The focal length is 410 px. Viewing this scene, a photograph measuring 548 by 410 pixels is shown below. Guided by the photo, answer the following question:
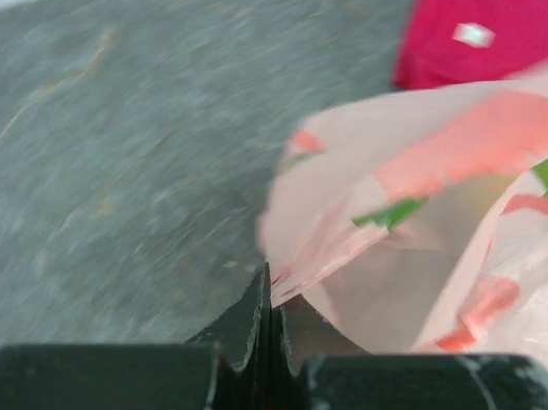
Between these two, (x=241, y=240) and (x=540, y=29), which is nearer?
(x=241, y=240)

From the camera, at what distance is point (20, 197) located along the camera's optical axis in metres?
0.410

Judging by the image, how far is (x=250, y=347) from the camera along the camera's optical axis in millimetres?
78

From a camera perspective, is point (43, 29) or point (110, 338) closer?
point (110, 338)

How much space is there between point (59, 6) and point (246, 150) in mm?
281

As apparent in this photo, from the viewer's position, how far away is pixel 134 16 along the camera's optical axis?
19.42 inches

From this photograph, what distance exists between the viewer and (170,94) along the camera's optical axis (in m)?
0.466

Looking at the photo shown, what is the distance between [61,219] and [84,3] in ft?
0.874

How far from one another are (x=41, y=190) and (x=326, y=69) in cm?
34.8

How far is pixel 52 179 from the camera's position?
419 mm

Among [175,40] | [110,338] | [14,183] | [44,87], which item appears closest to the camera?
[110,338]

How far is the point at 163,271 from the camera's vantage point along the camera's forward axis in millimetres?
403

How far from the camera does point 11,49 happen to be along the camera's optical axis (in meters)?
0.460

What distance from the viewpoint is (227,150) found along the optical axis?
0.453 m

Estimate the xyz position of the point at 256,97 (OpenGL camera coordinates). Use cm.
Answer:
(-2.0, 12.4, -47.8)

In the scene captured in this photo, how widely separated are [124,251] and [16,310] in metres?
0.110

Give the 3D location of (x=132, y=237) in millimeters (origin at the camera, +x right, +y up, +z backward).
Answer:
(-142, -33, -410)
